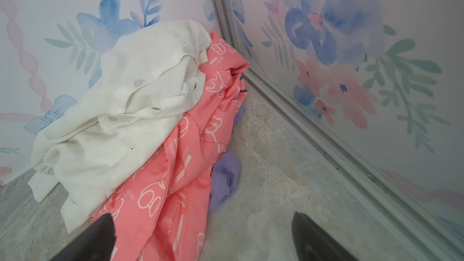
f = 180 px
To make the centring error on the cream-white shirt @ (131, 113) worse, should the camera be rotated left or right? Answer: right
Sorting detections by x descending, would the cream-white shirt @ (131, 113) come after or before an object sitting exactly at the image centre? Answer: after
